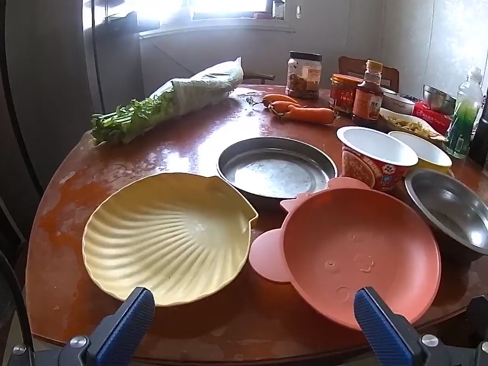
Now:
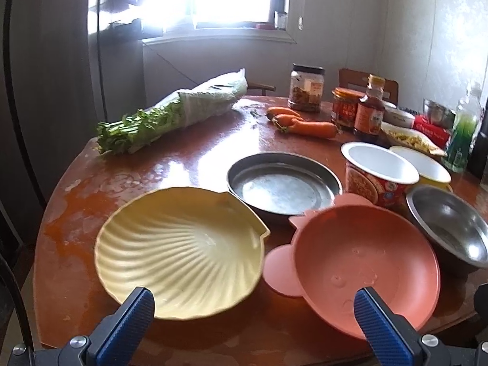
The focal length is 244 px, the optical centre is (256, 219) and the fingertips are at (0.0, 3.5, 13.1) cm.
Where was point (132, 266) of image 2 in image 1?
[119, 253]
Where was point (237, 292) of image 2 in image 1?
[223, 277]
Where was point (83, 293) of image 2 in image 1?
[73, 282]
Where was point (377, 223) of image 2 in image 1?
[374, 207]
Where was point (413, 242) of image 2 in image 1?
[412, 227]
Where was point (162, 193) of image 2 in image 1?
[151, 180]
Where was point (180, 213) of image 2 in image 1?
[170, 199]
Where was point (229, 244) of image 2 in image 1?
[218, 230]
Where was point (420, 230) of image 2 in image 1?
[420, 215]
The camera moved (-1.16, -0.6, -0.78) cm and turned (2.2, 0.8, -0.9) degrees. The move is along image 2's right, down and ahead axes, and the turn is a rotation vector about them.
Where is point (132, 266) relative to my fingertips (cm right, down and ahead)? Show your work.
Same point in image 1: (119, 253)
Lens distortion: too large to triangulate
Depth ~ 18.3 cm
Right of the camera ~ -10.4 cm
Down from the camera ~ 4.0 cm
Offset = (right, down, depth) - fingertips = (-10.4, 4.0, 18.3) - (0.0, 3.5, 13.1) = (-10.4, 0.5, 5.2) cm
Between the fingers? no
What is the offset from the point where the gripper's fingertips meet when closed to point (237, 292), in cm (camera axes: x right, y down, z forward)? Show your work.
Same point in image 1: (223, 277)
Lens distortion: small
Corrected for the turn = (223, 277) rotated by (-2.2, -0.8, 0.9) degrees = (218, 287)
Parallax in x = 218 - 237 = -19 px
Pixels from centre = 218 - 256 = -38 px
Depth = (focal length * move right - pixels from centre * move ahead) / parallax = (244 * (-1.16) - (-38) * (-0.78)) / (-19) = (-283.04 - 29.64) / (-19) = -312.68 / (-19) = 16.5 cm
Right of the camera ~ -1.3 cm
Down from the camera ~ 5.1 cm
Offset = (right, down, depth) - fingertips = (-1.3, 5.1, 16.5) - (0.0, 3.5, 13.1) = (-1.3, 1.6, 3.4) cm
Between the fingers? no
